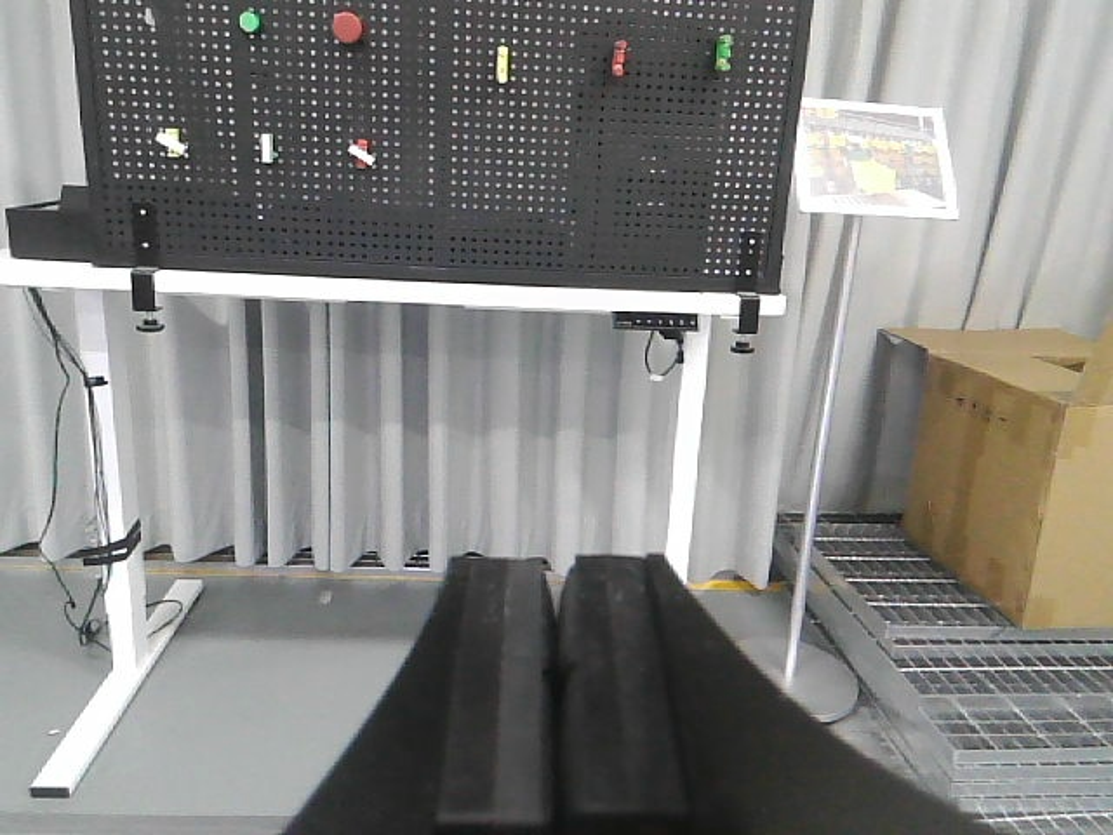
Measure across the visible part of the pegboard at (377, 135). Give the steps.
True span ≈ 97.7 cm
Edges: (83, 127), (792, 147)
Span in pixels = sqrt((792 - 83)^2 + (147 - 127)^2) = 709 px
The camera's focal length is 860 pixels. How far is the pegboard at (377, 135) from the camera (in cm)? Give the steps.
Distance from the camera = focal length * true span / span in pixels = 860 * 97.7 / 709 = 118.5 cm
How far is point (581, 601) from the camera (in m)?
0.103
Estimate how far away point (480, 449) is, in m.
2.078
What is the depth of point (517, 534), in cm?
212.3
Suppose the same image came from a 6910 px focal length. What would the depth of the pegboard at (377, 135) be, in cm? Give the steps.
Distance from the camera = focal length * true span / span in pixels = 6910 * 97.7 / 709 = 952.2 cm
